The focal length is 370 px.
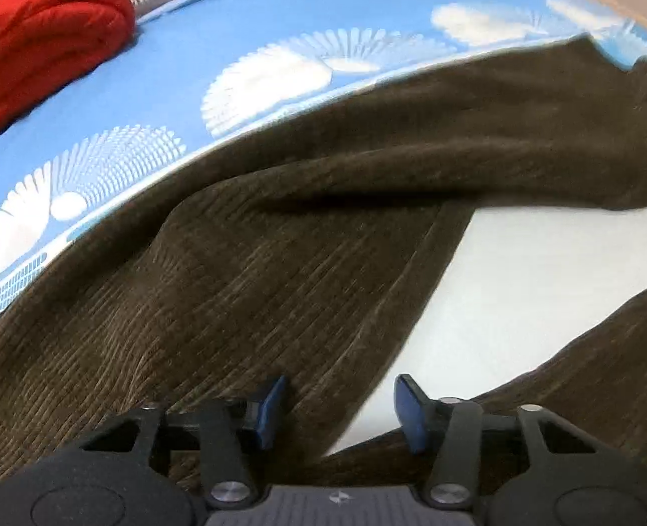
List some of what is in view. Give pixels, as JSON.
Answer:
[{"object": "dark brown corduroy pants", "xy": [262, 279]}, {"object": "folded red knit garment", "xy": [37, 53]}]

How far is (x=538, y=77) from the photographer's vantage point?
0.310 metres

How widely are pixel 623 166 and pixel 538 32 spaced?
0.325 meters

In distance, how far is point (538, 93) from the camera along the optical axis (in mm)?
295

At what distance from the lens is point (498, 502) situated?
0.050 meters

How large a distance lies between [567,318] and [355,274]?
0.412 feet

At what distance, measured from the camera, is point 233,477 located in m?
0.063

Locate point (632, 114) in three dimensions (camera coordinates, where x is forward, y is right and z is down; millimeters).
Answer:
(271, 323, -169)

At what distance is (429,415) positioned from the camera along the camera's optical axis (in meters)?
0.096

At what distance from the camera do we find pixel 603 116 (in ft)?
0.894

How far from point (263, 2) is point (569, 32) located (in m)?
0.530

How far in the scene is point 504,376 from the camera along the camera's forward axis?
0.543ft

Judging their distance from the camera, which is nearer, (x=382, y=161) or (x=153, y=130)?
(x=382, y=161)

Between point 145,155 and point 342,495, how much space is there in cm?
34.9

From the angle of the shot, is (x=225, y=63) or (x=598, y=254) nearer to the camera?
(x=598, y=254)

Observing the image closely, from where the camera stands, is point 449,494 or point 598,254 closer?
point 449,494

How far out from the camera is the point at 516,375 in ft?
0.540

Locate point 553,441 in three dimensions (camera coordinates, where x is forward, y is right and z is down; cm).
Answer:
(7.3, 5.8, 4.4)
